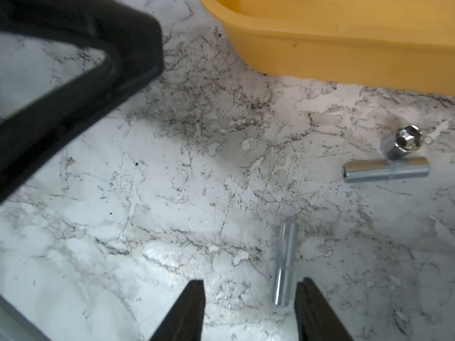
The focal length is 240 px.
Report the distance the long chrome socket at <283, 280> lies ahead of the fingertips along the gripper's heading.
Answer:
~3.4 cm
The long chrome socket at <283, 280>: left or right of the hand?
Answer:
right
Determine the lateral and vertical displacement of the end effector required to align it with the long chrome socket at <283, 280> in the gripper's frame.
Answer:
1.8 cm right; 3.3 cm down
